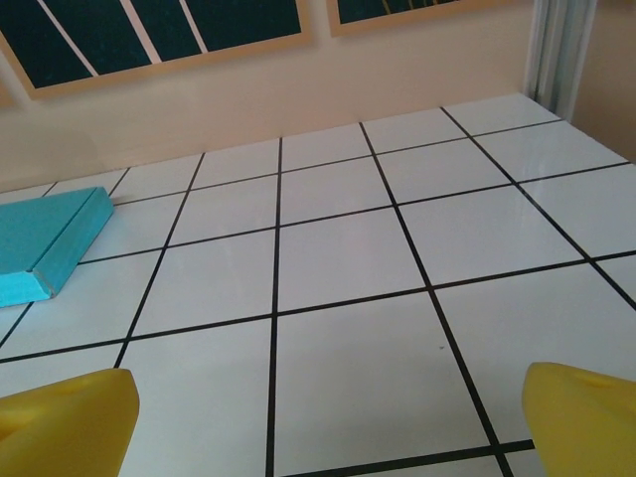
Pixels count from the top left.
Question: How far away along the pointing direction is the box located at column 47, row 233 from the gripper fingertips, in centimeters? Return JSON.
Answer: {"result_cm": 23.4}

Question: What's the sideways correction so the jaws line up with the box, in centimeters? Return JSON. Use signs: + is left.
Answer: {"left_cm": 23.5}

